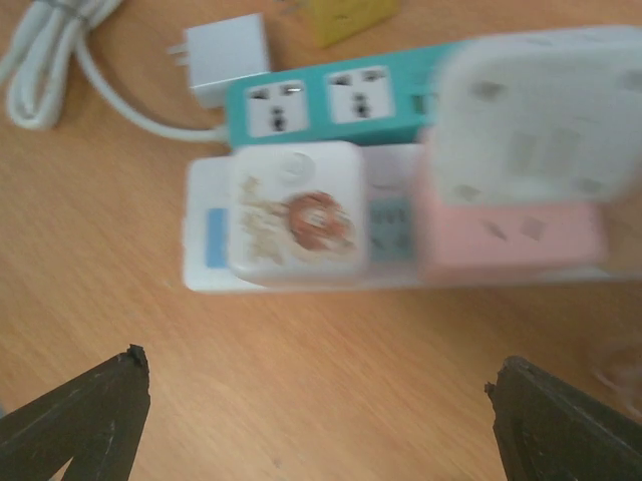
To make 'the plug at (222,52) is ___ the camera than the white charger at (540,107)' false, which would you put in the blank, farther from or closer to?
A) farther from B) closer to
B

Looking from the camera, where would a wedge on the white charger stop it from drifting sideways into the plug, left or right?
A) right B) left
B

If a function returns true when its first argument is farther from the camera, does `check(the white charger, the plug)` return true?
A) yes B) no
B

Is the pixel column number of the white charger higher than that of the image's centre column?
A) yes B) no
A

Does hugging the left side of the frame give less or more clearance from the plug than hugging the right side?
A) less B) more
A

